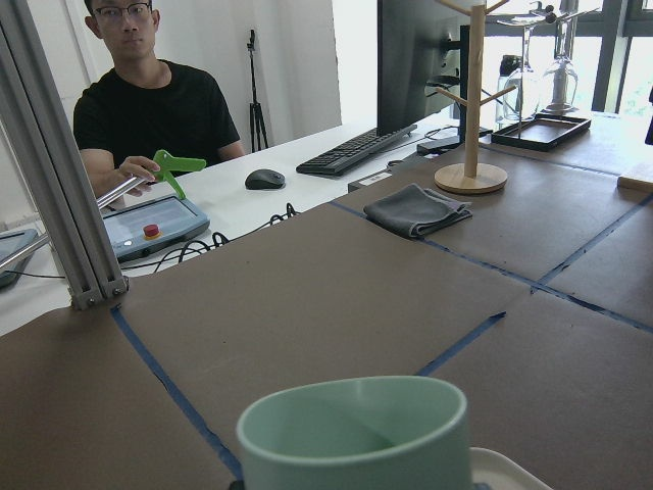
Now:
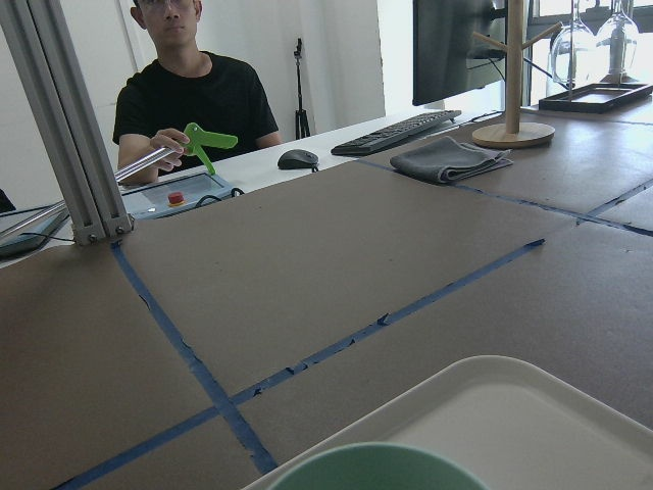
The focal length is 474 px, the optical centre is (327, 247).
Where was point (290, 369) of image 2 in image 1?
hidden
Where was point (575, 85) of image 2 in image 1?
[523, 115]
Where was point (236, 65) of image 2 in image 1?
[195, 75]
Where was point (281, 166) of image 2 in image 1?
[248, 186]
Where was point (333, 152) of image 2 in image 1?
[298, 170]
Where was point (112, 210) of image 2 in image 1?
[108, 274]
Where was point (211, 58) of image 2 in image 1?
[170, 67]
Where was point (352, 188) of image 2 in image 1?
[331, 239]
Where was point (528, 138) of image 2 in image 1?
[484, 185]
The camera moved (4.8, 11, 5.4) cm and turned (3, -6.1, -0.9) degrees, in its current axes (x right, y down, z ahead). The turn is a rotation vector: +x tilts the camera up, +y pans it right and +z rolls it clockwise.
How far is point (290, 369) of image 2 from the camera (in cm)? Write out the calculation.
In image 1: hidden, so can't triangulate
Depth: about 32.5 cm
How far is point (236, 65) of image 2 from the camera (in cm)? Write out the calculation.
In image 1: (195, 75)
Lens distortion: small
Without the rotation = (195, 75) rotated by (-3, 6.1, 0.9) degrees = (252, 105)
Disparity in y = 105 - 65 = 40 px
Pixels from centre = 105 - 247 = -142 px
Depth = (focal length * move down - pixels from centre * move ahead) / disparity = (474 * 11 - (-142) * 5.4) / 40 = (5214 - (-766.8)) / 40 = 5980.8 / 40 = 149.5 cm
